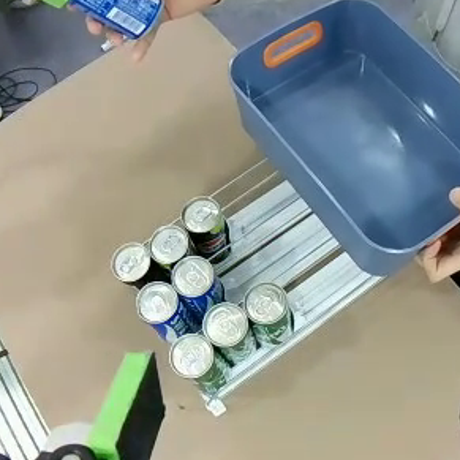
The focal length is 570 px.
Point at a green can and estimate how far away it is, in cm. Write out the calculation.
Position in the image: (266, 304)
Opposite edges: (250, 320), (288, 308)
Size in pixels = sqrt((288 - 250)^2 + (320 - 308)^2) = 40 px
Actual size: about 4.5 cm
Depth = focal length * actual size / size in pixels = 570 * 4.5 / 40 = 64.1 cm
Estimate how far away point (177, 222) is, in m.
0.85
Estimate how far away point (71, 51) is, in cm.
216.7
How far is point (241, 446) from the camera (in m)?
0.70
